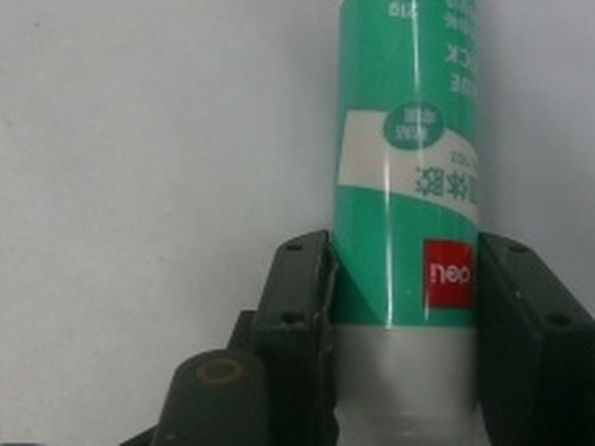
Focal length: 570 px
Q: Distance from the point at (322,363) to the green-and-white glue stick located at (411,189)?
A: ~0.026 m.
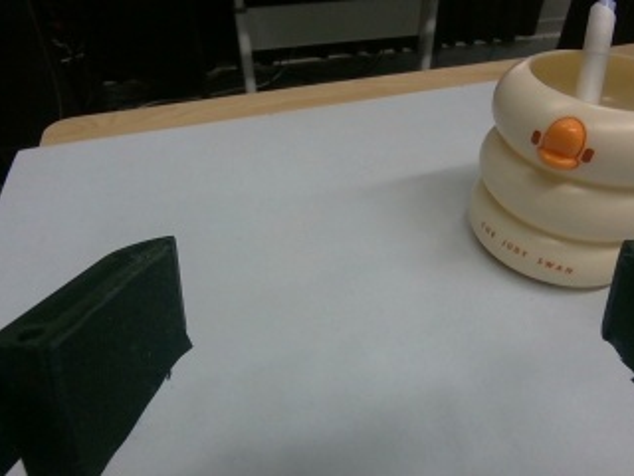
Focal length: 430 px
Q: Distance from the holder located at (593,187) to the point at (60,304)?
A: ~0.200 m.
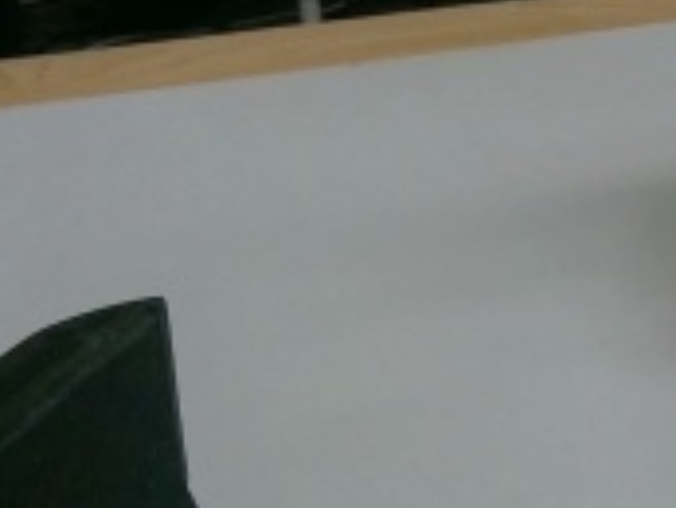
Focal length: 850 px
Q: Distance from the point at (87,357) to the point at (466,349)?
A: ~0.179 m.
